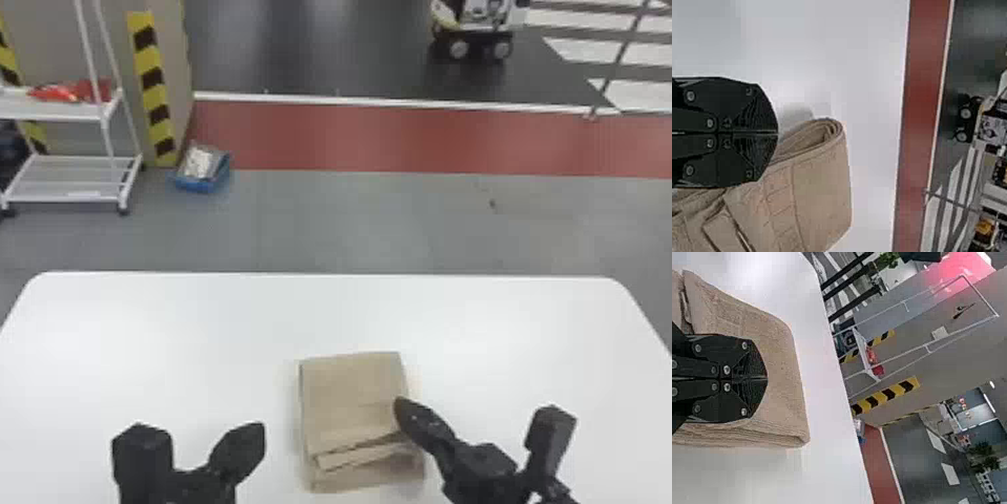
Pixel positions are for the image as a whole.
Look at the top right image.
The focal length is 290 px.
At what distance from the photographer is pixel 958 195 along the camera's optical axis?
5.494 m

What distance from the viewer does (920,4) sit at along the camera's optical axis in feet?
7.367

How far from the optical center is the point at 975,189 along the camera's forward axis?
6998 millimetres

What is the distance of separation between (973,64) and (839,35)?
418.6 cm

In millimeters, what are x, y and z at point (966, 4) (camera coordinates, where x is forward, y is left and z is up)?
(3105, -1434, 1371)

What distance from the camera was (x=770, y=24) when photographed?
300 millimetres

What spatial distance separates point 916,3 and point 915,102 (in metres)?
0.881

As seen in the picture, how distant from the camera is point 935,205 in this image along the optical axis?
4.199 meters

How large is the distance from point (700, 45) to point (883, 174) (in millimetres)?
411

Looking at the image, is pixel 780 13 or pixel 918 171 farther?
pixel 918 171

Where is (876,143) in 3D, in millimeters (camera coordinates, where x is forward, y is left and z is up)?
(523, -69, -33)

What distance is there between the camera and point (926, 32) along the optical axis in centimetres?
248.1

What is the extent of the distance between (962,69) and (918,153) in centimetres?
139.0

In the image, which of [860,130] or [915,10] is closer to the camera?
[860,130]

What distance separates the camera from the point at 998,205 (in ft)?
22.681

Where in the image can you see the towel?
(814, 196)

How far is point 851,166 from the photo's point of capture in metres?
0.479

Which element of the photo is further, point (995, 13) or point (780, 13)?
point (995, 13)
